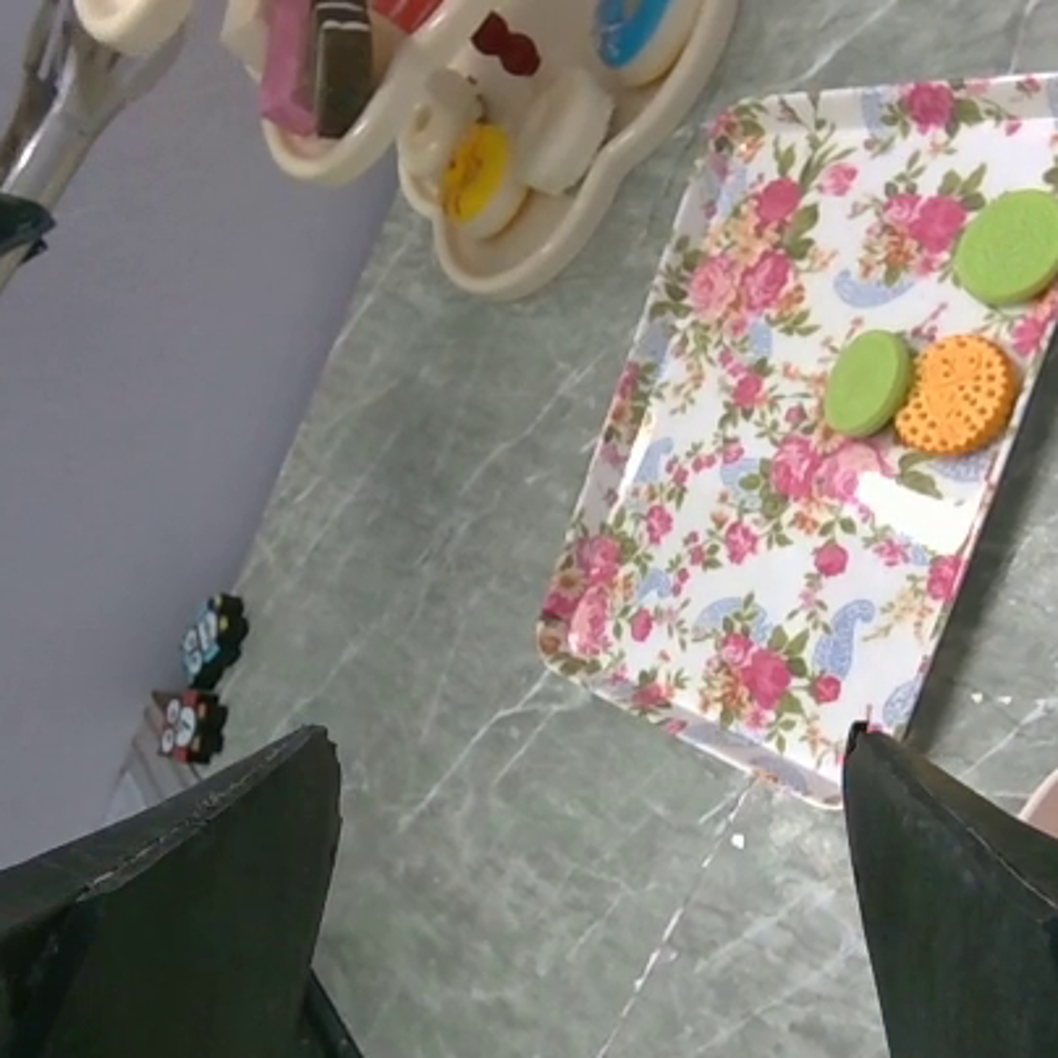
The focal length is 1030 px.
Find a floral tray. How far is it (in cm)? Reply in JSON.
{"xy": [760, 564], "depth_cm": 45.7}
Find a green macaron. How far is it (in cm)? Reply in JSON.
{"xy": [1017, 242], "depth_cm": 39.3}
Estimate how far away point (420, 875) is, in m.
0.586
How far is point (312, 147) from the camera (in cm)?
53.5
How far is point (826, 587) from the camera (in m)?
0.431
